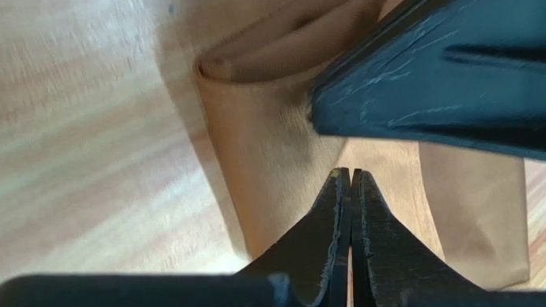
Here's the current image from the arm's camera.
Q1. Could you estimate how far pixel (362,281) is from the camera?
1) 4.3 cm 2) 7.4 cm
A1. 2

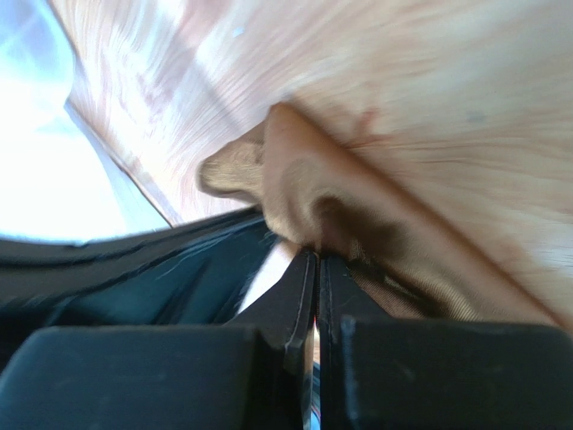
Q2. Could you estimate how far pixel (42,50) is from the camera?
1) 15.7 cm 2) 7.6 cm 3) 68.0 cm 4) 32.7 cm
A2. 4

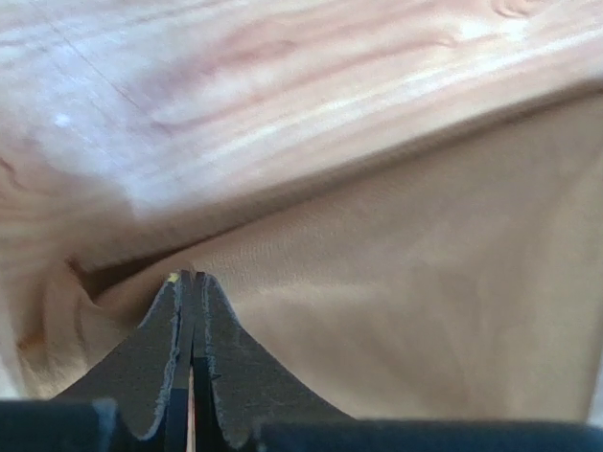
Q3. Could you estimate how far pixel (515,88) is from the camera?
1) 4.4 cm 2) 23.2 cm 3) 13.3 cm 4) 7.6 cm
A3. 2

